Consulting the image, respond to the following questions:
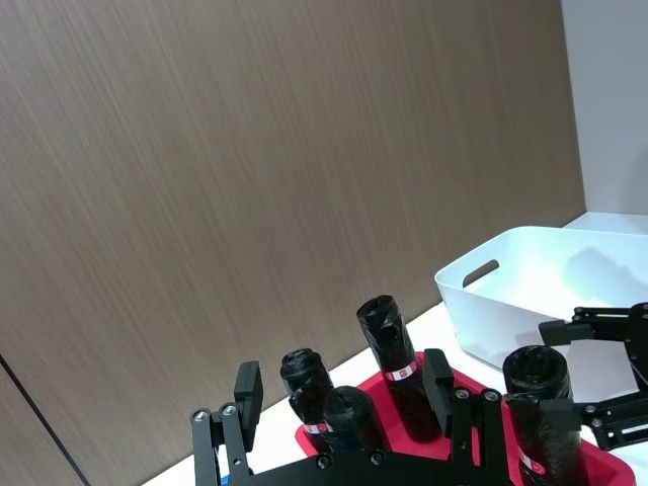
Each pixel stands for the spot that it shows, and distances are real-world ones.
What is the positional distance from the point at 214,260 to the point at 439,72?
1.504ft

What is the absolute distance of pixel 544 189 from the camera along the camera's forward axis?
0.784 metres

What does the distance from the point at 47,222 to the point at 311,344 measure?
1.227ft

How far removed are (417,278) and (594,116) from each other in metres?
0.481

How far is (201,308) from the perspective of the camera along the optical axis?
20.50 inches

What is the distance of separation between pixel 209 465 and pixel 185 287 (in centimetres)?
39.3

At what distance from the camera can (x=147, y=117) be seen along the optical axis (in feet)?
1.522

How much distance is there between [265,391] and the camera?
57.7cm

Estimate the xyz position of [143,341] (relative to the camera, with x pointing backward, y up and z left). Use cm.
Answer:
(-49.3, -12.8, 22.7)

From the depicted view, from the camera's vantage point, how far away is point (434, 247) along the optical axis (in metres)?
0.681

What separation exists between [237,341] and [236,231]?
0.153 m

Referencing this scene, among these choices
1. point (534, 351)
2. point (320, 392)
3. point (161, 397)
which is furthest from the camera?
point (161, 397)

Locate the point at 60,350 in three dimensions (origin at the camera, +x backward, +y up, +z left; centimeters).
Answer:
(-45.4, -12.9, 30.6)

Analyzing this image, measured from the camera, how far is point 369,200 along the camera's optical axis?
61.2cm

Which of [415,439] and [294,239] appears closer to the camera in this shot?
[415,439]

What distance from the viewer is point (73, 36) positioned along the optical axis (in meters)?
0.423

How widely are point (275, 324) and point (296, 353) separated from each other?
0.197 m

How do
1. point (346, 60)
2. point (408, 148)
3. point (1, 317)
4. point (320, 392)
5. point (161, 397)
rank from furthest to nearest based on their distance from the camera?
point (408, 148) > point (346, 60) > point (161, 397) > point (1, 317) > point (320, 392)

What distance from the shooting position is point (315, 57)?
54.4cm

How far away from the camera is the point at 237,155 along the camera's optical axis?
0.516 m

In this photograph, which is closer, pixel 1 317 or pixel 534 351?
pixel 534 351

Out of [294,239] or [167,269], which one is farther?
[294,239]

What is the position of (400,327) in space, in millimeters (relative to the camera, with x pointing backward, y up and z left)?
(-406, -91, -76)
